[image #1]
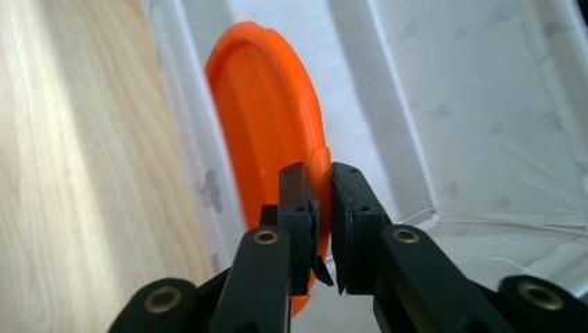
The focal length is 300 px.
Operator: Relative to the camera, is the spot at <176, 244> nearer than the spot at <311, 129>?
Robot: No.
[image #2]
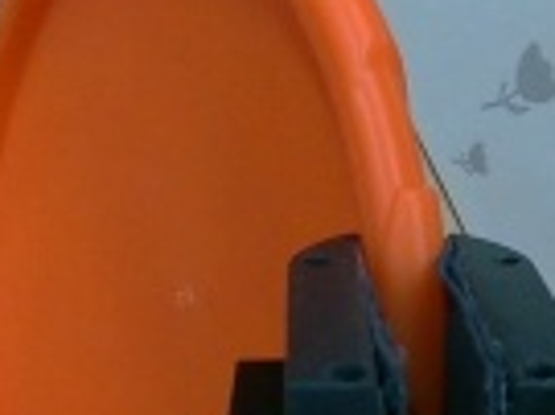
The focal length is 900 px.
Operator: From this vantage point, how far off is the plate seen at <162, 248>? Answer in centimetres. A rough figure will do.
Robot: 19 cm.
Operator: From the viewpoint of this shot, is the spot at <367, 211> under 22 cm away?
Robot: Yes.
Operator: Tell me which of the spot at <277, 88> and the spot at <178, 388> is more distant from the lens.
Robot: The spot at <178, 388>.
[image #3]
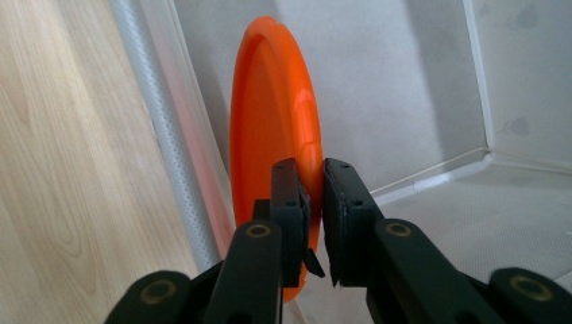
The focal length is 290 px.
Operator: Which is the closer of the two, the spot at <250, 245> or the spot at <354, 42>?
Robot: The spot at <250, 245>.
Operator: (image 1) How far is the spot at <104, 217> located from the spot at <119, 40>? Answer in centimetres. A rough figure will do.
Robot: 17 cm.
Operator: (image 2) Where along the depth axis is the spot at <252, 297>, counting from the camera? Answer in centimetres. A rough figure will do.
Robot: 17 cm.
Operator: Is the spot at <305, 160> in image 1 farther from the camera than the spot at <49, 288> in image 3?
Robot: No.
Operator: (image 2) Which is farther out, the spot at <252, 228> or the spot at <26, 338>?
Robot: The spot at <26, 338>.
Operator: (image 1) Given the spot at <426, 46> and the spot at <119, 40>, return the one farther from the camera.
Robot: The spot at <426, 46>.
